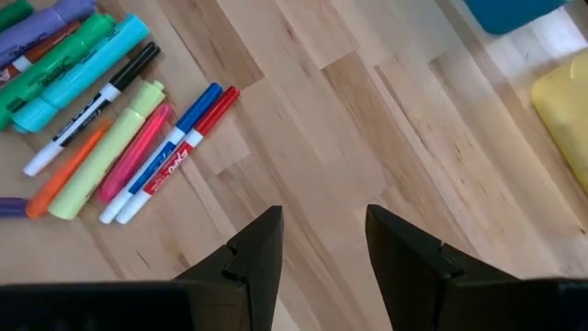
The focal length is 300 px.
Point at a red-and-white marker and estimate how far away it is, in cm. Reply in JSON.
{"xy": [205, 124], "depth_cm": 24.0}
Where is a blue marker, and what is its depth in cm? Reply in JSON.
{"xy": [213, 92], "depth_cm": 24.2}
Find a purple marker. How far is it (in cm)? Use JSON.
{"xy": [41, 24], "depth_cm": 22.9}
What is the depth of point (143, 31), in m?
0.239
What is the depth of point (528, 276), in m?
0.271
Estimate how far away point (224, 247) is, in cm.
7.1
